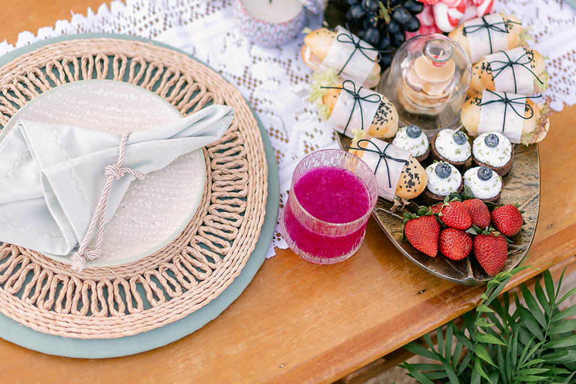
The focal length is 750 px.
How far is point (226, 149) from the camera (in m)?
0.755
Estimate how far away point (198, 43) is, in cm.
83.7
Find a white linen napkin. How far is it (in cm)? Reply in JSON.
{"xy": [70, 177], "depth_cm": 66.0}
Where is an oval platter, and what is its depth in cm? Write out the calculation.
Position in the image: (469, 267)
Edge pixels: (399, 248), (538, 198)
Span in pixels = √((538 − 399)² + (248 − 198)²) = 148 px
Actual span ≈ 14.3 cm
Distance from the camera = focal length × actual span ÷ span in pixels = 750 × 14.3 ÷ 148 = 72.5 cm
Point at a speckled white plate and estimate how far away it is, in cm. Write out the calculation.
Position in the image: (146, 196)
Edge pixels: (80, 82), (171, 240)
Span in pixels = √((171 − 80)² + (240 − 82)²) = 182 px
Actual span ≈ 17.3 cm
Distance from the camera = focal length × actual span ÷ span in pixels = 750 × 17.3 ÷ 182 = 71.3 cm
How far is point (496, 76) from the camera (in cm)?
77.6
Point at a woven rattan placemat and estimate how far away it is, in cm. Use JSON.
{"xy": [125, 282], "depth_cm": 67.7}
